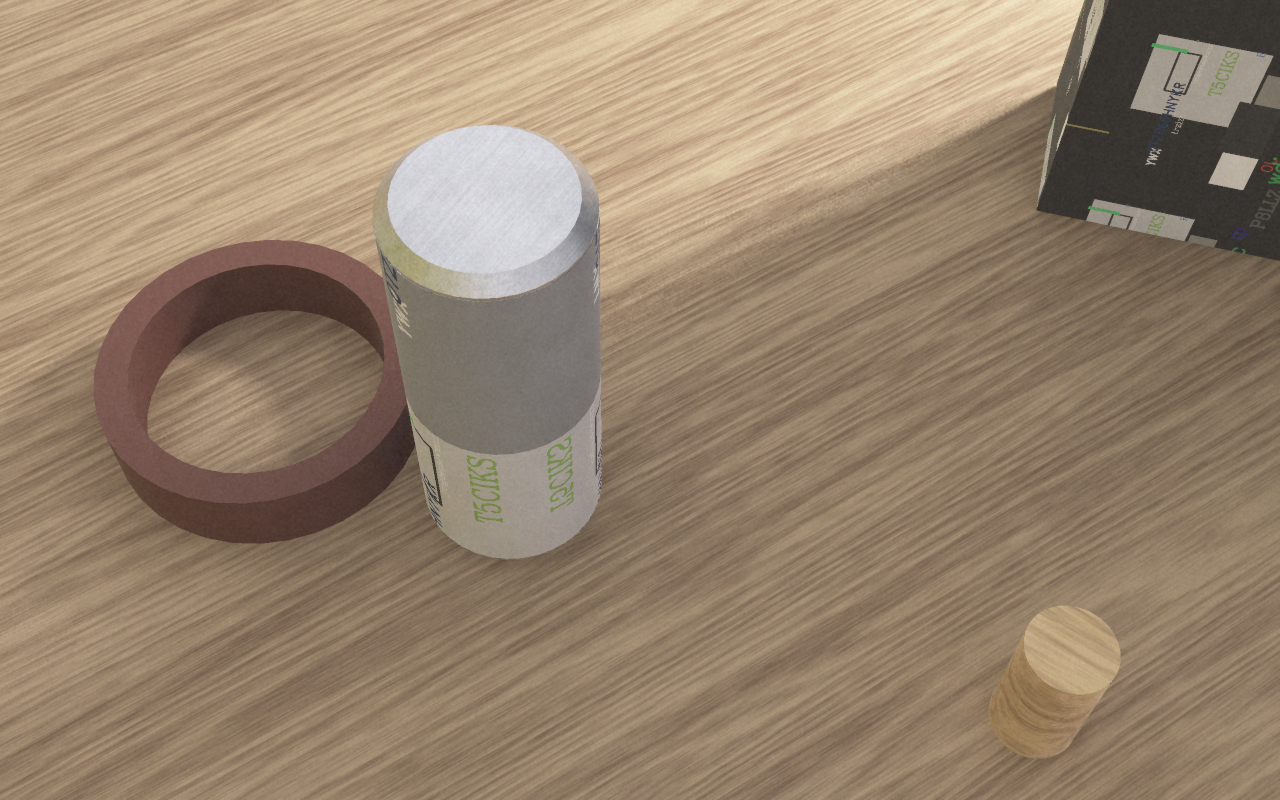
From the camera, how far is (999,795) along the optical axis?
0.426 meters

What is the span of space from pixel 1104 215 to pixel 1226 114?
0.060 m

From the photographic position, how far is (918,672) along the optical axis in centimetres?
44.6

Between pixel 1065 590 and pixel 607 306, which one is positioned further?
pixel 607 306

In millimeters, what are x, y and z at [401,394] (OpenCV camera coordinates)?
(-71, -2, 466)

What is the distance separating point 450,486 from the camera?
1.416 feet

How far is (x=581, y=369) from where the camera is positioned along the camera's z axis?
39.7cm

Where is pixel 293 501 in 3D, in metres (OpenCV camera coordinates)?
(-0.099, 0.029, 0.449)

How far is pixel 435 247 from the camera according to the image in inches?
14.03

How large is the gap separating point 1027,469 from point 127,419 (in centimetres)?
27.0

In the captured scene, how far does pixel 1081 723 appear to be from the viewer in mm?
417

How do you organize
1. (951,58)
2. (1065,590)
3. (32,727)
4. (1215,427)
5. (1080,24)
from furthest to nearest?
1. (951,58)
2. (1080,24)
3. (1215,427)
4. (1065,590)
5. (32,727)

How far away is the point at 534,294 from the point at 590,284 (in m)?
0.022

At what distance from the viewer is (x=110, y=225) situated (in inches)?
20.88

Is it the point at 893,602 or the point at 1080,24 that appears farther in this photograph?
the point at 1080,24

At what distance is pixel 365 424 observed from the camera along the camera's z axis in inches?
18.11

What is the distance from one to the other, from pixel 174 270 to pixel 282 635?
0.403 ft
